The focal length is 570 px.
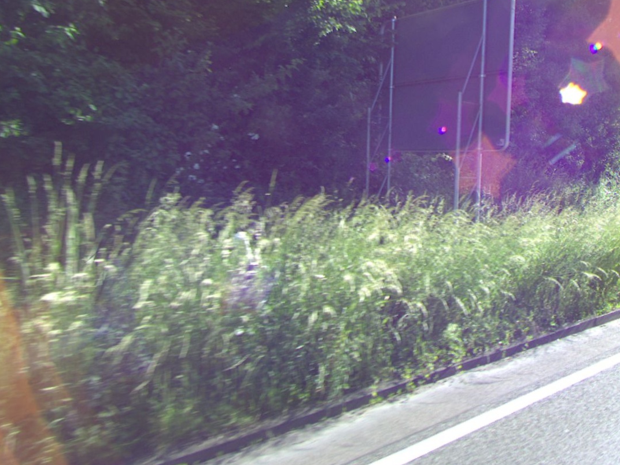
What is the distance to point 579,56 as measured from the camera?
63.7ft

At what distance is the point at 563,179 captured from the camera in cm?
1366

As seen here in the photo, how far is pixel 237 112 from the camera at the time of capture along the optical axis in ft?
26.8

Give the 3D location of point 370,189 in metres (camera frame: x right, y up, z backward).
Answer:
(0.98, 0.68, -9.29)

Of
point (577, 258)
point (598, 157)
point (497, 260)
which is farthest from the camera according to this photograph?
point (598, 157)

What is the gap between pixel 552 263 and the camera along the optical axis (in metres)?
6.41

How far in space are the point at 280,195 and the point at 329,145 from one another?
2189 millimetres

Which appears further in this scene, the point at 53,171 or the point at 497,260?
the point at 53,171

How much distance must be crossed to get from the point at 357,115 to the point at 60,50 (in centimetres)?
429

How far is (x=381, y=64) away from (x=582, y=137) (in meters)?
8.92

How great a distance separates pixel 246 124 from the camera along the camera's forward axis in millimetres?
7933

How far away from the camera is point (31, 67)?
6168 millimetres

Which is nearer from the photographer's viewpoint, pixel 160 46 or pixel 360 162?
pixel 160 46

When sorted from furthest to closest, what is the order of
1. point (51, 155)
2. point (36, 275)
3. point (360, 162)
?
1. point (360, 162)
2. point (51, 155)
3. point (36, 275)

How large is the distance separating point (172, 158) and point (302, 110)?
2.68 m

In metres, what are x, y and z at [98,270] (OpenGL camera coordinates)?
(-1.75, -0.30, -4.85)

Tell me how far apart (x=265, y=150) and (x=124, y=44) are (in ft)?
8.86

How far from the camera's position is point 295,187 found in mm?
8260

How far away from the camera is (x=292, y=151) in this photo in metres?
8.60

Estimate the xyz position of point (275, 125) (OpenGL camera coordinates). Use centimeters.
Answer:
(-49, 145, -800)

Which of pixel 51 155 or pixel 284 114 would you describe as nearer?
pixel 51 155

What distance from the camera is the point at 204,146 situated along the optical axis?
285 inches

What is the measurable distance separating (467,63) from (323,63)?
213cm
